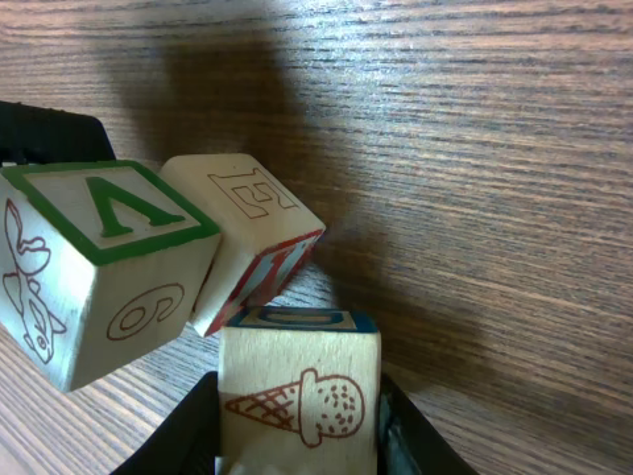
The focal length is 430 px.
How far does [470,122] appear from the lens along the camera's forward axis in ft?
0.291

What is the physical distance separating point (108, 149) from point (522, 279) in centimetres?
10.0

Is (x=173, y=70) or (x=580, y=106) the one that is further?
(x=173, y=70)

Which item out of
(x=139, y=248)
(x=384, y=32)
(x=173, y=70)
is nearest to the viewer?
(x=139, y=248)

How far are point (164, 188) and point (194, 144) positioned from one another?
44 mm

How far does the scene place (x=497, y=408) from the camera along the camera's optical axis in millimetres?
97

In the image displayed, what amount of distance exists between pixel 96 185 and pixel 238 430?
53 mm

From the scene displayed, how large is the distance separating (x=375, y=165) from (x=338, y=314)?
3.5cm

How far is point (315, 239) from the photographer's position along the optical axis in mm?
107

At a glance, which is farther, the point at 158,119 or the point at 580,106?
the point at 158,119

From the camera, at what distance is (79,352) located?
2.77 inches

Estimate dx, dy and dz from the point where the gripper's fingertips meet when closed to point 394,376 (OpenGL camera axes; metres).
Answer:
(0.024, 0.000, -0.014)

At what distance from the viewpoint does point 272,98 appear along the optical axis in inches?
4.36

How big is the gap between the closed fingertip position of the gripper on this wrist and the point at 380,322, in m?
0.027

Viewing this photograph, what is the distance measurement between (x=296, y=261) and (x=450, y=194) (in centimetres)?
3.9

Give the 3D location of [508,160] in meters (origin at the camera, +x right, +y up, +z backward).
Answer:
(0.038, 0.015, -0.087)

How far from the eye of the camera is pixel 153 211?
8.0 cm

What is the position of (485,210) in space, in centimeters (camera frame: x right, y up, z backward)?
(3.5, 0.6, -9.1)

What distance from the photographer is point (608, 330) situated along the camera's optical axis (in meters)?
0.084

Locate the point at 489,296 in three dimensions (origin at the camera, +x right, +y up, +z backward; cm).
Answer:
(3.7, -1.3, -9.3)

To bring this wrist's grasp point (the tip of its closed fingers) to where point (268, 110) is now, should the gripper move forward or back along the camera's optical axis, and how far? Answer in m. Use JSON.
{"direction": "forward", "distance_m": 0.017}

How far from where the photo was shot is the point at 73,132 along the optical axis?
0.098 meters

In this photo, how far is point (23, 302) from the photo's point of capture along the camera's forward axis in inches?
2.89

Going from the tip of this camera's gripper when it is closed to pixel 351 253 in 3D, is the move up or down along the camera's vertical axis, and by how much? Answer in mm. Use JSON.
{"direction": "up", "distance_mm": 30}

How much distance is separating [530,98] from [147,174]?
78 mm

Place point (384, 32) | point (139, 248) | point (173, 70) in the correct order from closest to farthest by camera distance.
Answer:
point (139, 248) < point (384, 32) < point (173, 70)

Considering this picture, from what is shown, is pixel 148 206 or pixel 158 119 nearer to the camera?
pixel 148 206
